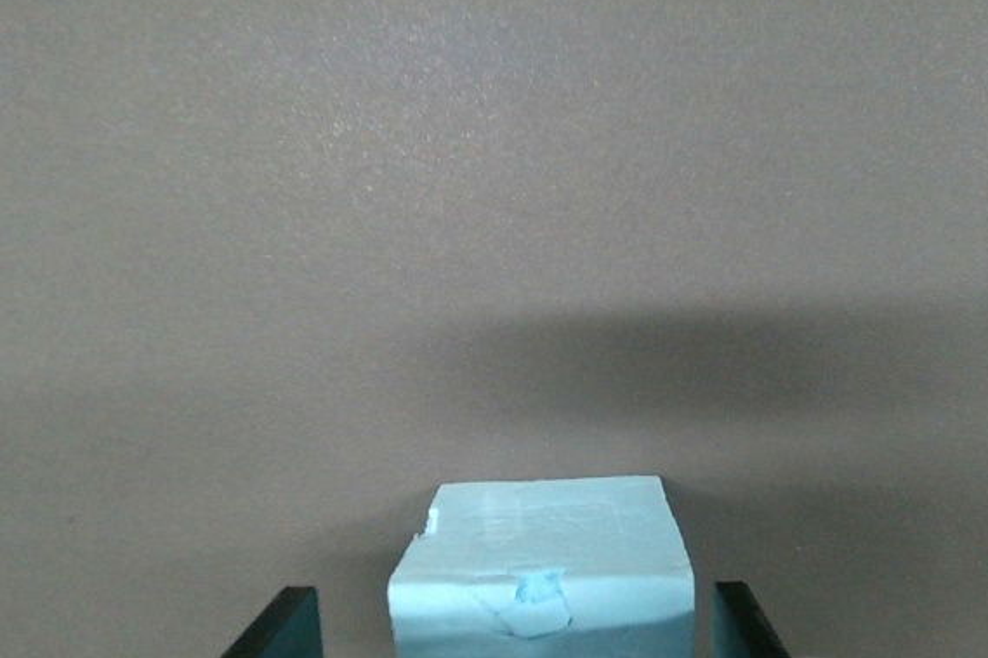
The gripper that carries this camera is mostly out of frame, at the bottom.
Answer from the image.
Prompt: whats the distance to the blue block located at 540,643 from the gripper fingers
A. 0.070 metres
B. 0.034 metres
C. 0.008 metres
D. 0.016 metres
Response: B. 0.034 metres

